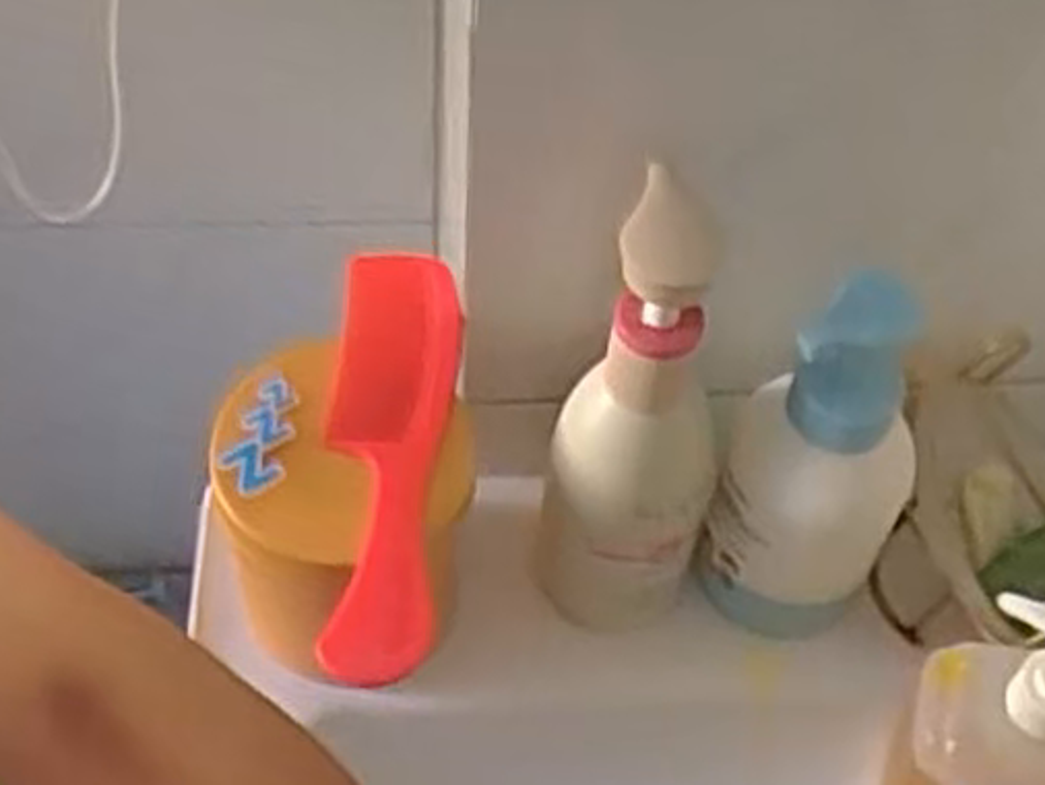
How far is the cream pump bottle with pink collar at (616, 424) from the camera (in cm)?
62.8
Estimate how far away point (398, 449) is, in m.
0.606
